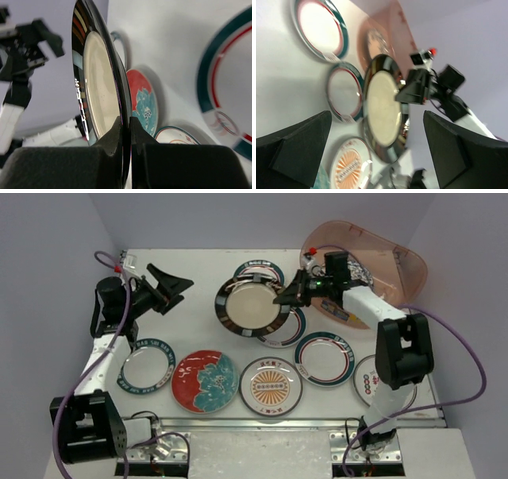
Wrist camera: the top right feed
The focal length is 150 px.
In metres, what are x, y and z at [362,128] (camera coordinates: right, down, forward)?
(-0.074, 0.114, 0.549)

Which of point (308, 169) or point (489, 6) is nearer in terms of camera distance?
point (308, 169)

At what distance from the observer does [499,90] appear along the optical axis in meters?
0.76

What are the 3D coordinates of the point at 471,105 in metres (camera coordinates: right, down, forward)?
(0.471, 0.049, 0.813)

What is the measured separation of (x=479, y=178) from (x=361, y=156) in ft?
1.64

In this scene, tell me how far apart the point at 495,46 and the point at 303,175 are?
948mm

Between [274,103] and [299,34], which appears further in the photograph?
[299,34]

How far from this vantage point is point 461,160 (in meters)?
0.08

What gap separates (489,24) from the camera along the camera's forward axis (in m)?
0.76

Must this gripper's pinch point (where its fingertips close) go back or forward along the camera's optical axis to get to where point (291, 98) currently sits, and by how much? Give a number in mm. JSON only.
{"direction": "forward", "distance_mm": 181}

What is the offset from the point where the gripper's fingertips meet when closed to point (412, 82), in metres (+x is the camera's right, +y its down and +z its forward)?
(0.083, -0.054, 0.252)

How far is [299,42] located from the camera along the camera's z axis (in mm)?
361

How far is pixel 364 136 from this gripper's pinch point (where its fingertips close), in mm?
427

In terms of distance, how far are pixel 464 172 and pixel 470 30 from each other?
920mm

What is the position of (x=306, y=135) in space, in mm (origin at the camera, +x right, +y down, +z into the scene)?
(-51, 26, 102)

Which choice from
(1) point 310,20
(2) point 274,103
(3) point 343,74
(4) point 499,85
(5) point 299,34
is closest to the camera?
(2) point 274,103

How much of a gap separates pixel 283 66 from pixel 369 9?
486mm

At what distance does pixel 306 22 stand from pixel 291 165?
0.40 meters

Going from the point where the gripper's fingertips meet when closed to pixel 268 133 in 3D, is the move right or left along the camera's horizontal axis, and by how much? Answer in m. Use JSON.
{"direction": "left", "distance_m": 0.207}

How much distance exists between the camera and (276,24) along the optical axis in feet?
1.04

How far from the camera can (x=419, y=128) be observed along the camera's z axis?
933mm

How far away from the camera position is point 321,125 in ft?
0.41

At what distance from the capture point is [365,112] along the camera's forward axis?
549 mm

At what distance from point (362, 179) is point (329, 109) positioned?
0.878ft

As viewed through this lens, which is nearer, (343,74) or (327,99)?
(327,99)

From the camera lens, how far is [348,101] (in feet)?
1.62

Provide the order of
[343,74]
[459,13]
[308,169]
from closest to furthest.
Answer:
[308,169]
[343,74]
[459,13]
